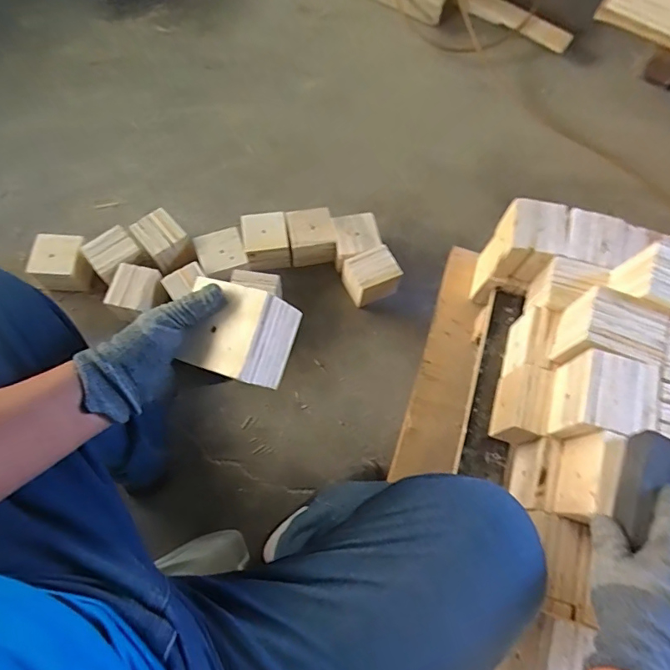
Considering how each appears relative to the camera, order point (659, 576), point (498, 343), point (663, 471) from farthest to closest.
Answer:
point (498, 343) → point (663, 471) → point (659, 576)

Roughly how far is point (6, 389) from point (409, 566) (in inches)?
15.35

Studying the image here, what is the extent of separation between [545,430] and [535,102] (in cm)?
110.9

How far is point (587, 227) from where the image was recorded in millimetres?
707

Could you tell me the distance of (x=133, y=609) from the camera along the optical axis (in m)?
0.359

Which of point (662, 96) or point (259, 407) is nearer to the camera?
point (259, 407)

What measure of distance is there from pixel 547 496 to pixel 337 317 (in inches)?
21.76

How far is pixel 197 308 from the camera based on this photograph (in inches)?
17.76

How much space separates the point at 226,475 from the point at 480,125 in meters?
1.040

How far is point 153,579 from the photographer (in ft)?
1.249

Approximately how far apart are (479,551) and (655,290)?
392 mm

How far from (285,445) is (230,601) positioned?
46.2 centimetres

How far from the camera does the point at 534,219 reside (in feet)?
2.300

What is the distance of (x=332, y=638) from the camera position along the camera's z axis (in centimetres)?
39.7

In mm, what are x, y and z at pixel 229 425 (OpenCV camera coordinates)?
(-204, 175, 898)

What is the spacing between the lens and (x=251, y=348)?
1.469 feet

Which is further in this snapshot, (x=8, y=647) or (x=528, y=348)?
(x=528, y=348)

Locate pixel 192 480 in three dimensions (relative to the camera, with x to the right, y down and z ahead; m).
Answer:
(-0.264, 0.268, 0.853)

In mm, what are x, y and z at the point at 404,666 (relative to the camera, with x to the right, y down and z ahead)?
(57, 275, 385)

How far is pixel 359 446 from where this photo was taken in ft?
2.940

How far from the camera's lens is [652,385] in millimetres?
534

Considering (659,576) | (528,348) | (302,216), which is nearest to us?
(659,576)

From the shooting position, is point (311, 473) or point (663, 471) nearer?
point (663, 471)
